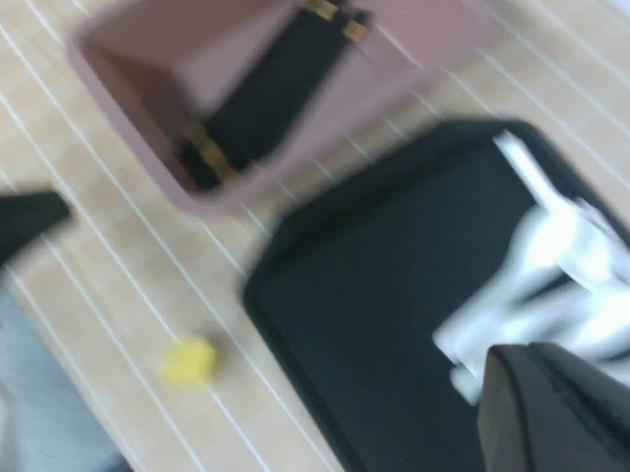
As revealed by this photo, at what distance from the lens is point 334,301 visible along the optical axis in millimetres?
499

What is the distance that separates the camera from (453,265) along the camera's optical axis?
507 mm

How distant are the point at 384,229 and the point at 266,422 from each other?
0.190 m

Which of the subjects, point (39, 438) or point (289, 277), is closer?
point (289, 277)

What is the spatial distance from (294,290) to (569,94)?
309 mm

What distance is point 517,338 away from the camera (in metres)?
0.473

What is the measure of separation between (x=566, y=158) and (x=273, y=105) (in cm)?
26.4

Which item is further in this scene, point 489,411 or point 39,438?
point 39,438

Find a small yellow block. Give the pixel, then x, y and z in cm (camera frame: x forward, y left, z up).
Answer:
(189, 361), at (45.7, 9.7, -9.8)

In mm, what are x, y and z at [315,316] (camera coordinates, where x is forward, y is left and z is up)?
(494, -1, -67)

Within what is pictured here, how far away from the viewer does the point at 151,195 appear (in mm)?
533

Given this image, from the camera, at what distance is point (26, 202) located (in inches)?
15.08

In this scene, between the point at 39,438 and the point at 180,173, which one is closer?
the point at 180,173

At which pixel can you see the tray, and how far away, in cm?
(381, 287), 50.3 cm

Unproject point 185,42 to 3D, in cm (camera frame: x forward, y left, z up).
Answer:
(56.4, 12.4, 18.5)

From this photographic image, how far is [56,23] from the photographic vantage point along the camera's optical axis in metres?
0.600

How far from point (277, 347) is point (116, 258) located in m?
0.163

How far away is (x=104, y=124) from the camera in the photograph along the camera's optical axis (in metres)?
0.560

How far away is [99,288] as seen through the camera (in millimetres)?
504
